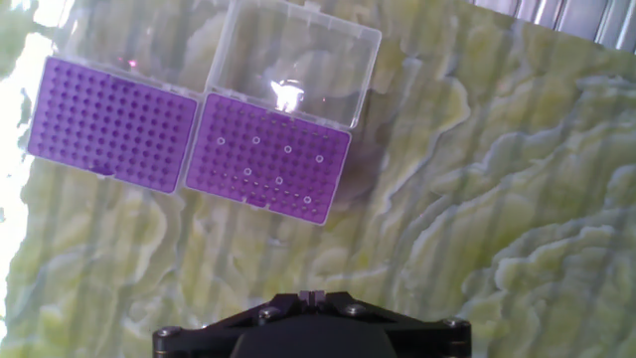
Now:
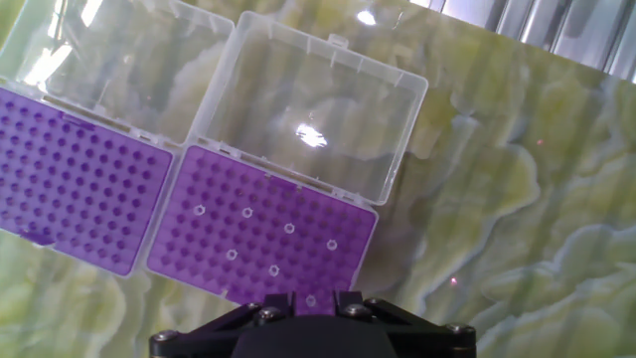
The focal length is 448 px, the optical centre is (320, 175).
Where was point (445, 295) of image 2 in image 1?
[405, 194]
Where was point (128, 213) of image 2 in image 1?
[168, 147]
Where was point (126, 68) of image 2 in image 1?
[149, 38]
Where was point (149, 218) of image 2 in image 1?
[184, 149]
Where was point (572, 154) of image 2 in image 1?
[493, 81]
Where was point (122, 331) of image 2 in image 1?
[166, 242]
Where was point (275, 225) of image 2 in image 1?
[277, 148]
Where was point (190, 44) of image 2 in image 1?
[196, 15]
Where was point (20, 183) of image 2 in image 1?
[83, 131]
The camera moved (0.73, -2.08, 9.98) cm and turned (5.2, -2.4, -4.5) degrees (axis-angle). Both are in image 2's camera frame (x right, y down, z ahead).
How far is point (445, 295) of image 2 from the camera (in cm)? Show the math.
In image 1: (405, 194)
Lens distortion: small
Corrected for the turn = (405, 194) rotated by (-5.2, 2.4, 4.5) degrees = (422, 243)
Shift in y = 243 - 295 = -52 px
Pixels from centre = 243 - 175 = 68 px
Depth = (focal length * move down - pixels from centre * move ahead) / shift = (448 * (-2.08) - 68 * 9.98) / (-52) = (-931.84 - 678.64) / (-52) = -1610.48 / (-52) = 31.0 cm
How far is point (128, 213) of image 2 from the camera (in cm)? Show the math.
In image 1: (168, 147)
Lens distortion: small
Corrected for the turn = (168, 147) rotated by (-5.2, 2.4, 4.5) degrees = (190, 177)
Shift in x = 190 - 128 = 62 px
Pixels from centre = 190 - 320 = -130 px
Depth = (focal length * move right - pixels from centre * move ahead) / shift = (448 * 0.73 - (-130) * 9.98) / 62 = (327.04 - (-1297.4)) / 62 = 1624.44 / 62 = 26.2 cm
